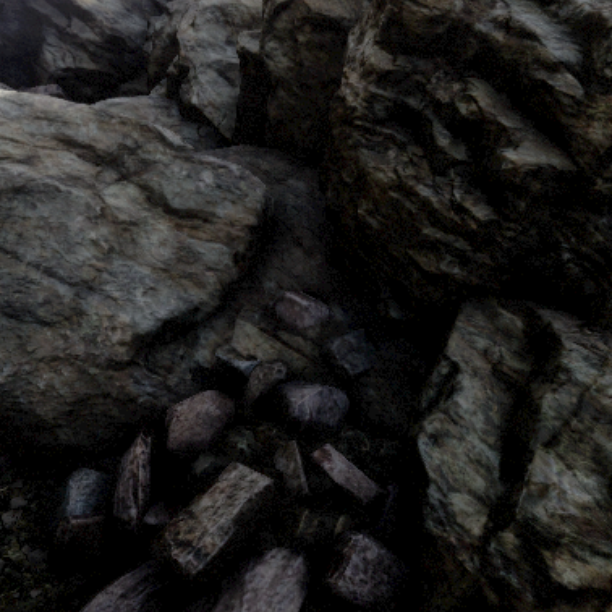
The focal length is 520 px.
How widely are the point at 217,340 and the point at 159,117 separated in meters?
6.20

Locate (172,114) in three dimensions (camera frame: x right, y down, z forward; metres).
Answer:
(-2.45, -3.46, 10.67)

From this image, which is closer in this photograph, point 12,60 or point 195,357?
point 195,357

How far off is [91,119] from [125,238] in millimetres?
1369

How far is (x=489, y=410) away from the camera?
377cm

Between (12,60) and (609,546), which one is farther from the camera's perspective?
(12,60)

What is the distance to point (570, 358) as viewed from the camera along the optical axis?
12.2 ft

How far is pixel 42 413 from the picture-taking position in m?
5.14

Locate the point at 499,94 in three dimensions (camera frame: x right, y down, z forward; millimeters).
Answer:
(1801, -1891, 5040)

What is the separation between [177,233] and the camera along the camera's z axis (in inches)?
239

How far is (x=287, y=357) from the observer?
18.5ft

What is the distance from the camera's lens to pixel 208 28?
10931 millimetres

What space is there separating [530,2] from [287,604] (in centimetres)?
567

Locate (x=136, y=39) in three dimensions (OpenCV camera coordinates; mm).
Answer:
(-3991, -6199, 14045)

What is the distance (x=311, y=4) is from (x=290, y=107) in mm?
1254

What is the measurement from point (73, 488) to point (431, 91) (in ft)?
16.3

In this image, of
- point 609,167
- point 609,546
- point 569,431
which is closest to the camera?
point 609,546

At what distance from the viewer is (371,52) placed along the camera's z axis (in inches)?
220

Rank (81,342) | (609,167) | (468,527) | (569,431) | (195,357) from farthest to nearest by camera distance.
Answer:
1. (195,357)
2. (81,342)
3. (609,167)
4. (569,431)
5. (468,527)

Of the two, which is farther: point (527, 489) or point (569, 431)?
point (569, 431)

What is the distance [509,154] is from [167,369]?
3.87 m

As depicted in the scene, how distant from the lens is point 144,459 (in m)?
4.42

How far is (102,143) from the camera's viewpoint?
6.13 meters
